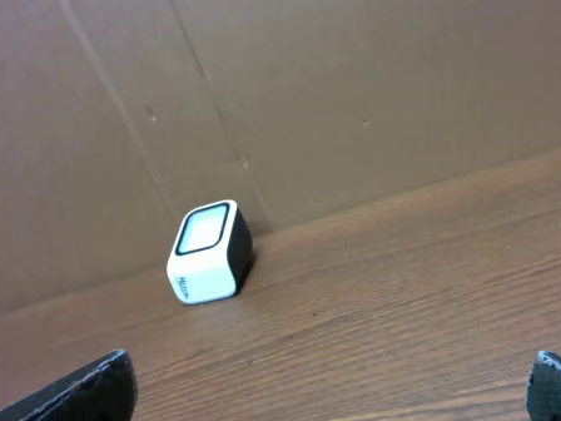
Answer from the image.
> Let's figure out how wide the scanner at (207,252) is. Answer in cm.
The scanner at (207,252): about 11.5cm.
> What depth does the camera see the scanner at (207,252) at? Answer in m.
0.509m.
